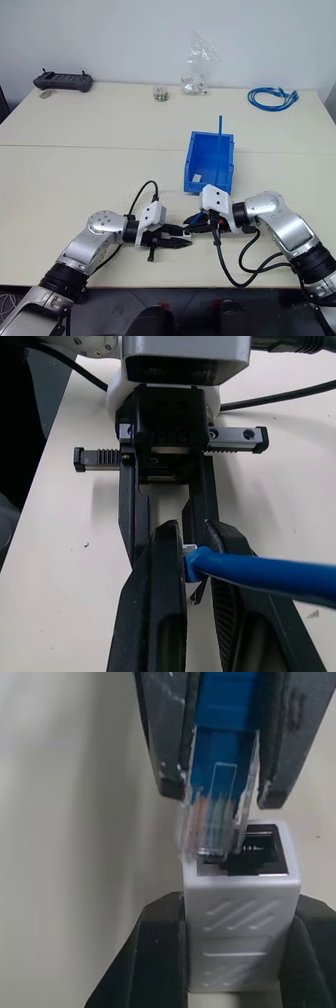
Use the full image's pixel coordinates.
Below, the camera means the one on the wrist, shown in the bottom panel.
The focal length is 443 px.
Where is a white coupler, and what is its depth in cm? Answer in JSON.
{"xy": [238, 920], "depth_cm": 8.0}
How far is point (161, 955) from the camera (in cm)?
7.1
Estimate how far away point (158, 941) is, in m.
0.07
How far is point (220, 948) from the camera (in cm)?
8.5
